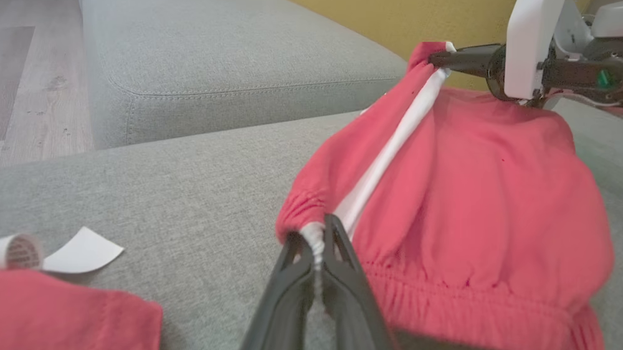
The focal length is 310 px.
By my estimate, the spot at 172,118 is 376 mm from the camera.
Depth-wise, of the spot at 357,26 and the spot at 349,185, the nearer is the spot at 349,185.
From where the picture was taken, the spot at 228,296 is about 117 mm away.
Taking depth into account, the spot at 96,312 and the spot at 357,26 are 857 mm apart.
The vector from the spot at 180,203 to the spot at 172,118 has a length of 249 mm.
Between the spot at 161,243 and the spot at 96,312, the nearer to the camera turns out to be the spot at 96,312.
